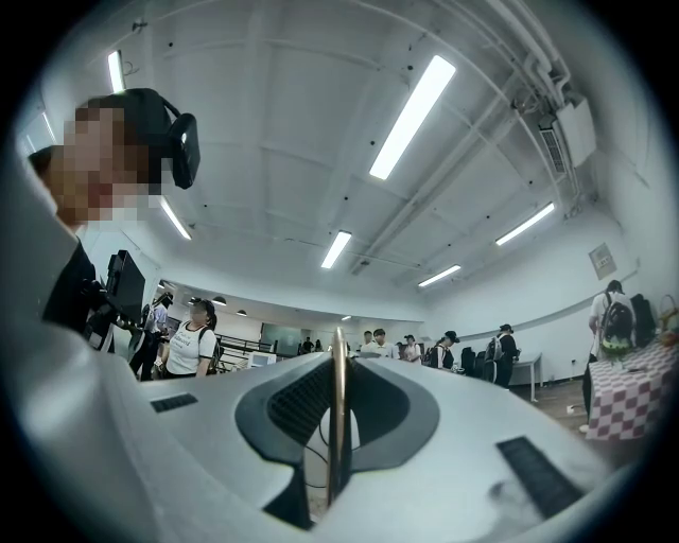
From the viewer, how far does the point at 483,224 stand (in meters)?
2.456

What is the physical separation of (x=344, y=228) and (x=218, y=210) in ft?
9.581

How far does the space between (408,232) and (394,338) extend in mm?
4274

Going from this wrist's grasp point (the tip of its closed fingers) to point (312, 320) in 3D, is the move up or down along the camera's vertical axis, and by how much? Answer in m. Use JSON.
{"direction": "down", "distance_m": 2.095}

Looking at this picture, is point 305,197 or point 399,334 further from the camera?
point 399,334

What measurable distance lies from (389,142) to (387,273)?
12.613ft

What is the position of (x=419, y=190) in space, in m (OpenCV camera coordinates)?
(1.175, -1.183, 2.103)

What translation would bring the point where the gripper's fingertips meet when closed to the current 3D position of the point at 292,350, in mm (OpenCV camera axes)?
(-2177, 3599, 6462)

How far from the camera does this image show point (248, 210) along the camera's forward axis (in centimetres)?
302.3

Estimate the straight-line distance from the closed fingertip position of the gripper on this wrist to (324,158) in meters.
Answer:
2.628

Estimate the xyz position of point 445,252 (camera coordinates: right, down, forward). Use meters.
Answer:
(2.480, -0.394, 3.401)

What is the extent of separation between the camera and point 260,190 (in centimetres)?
259.0

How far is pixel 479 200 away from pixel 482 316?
2905 mm

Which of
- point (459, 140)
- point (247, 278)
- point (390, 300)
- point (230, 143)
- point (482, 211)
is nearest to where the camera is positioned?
point (459, 140)

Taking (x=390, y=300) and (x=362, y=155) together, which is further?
(x=390, y=300)

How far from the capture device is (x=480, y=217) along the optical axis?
236.1cm

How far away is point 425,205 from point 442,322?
12.370 feet

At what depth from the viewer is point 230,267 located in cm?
364.3

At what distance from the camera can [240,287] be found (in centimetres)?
357.8

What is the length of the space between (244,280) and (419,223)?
419.3 centimetres

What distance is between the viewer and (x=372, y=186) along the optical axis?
2364 mm

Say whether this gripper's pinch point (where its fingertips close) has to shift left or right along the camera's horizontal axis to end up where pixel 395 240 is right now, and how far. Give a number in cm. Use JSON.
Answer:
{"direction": "right", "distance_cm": 110.1}

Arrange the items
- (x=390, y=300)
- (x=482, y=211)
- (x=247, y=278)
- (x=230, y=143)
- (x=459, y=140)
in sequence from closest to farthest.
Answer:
(x=459, y=140)
(x=230, y=143)
(x=482, y=211)
(x=247, y=278)
(x=390, y=300)

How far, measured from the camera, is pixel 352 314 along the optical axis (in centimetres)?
423.5

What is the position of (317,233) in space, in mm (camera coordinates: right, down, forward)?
(-525, -809, 3550)

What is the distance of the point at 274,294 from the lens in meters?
3.810

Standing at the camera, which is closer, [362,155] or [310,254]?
[362,155]
